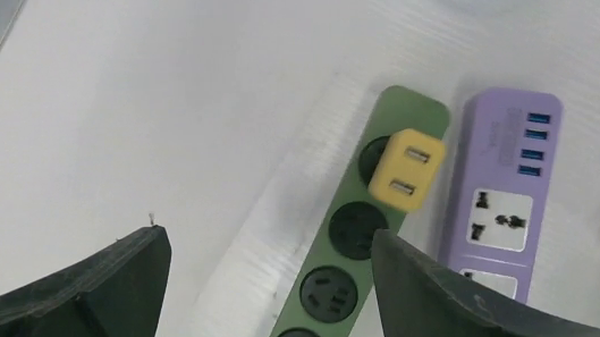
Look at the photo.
Input: Is the yellow plug wider than 0.055 m across? Return JSON.
Output: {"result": false}
Input: Camera directions only: what left/right, up/down and forward/back move takes the yellow plug at x=411, y=159 to the green power strip at x=334, y=284? [m] Use signs: + is right and down and forward. Return JSON.
Output: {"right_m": -0.033, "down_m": 0.075, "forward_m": 0.054}
